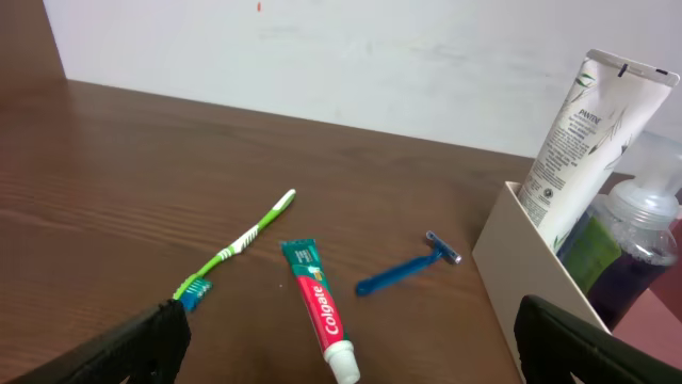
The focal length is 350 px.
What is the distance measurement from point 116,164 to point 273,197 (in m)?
0.198

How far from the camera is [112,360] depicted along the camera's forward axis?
0.066 meters

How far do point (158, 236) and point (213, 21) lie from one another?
37.3 centimetres

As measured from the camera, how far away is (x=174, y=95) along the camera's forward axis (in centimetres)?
61.3

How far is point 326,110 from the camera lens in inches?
23.57

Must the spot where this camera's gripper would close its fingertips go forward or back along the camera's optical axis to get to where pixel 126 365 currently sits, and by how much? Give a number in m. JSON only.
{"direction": "back", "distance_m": 0.025}

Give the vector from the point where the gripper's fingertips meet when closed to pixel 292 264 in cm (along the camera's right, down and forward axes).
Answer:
(-4.5, 2.9, 21.1)

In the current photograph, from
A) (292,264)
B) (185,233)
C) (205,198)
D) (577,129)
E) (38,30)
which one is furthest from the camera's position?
(38,30)

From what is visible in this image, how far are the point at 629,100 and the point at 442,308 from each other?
0.209 metres

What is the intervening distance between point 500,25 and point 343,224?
0.376 meters

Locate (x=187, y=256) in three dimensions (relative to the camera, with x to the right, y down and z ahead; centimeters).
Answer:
(-14.3, 5.8, 31.4)

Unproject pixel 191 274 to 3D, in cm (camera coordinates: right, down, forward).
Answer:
(-13.2, 7.0, 29.7)

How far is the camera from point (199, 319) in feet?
0.865

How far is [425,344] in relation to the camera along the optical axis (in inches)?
10.75

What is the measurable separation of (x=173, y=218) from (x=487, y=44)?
48.8 centimetres

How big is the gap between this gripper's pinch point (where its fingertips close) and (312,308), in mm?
182

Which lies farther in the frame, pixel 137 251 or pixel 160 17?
pixel 160 17

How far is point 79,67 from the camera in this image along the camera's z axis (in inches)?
23.78

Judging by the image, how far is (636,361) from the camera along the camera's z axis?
60 mm

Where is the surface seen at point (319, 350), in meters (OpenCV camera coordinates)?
(-0.019, 0.117, 0.256)

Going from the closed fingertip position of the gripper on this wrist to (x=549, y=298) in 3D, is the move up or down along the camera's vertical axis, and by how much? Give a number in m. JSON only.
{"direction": "down", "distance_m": 0.038}

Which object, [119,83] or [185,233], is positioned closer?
[185,233]

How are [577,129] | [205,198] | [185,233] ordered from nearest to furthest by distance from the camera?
1. [577,129]
2. [185,233]
3. [205,198]

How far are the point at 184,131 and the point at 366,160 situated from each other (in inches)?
10.73

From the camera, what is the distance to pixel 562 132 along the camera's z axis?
26.9cm

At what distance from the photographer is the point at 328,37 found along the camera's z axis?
532mm
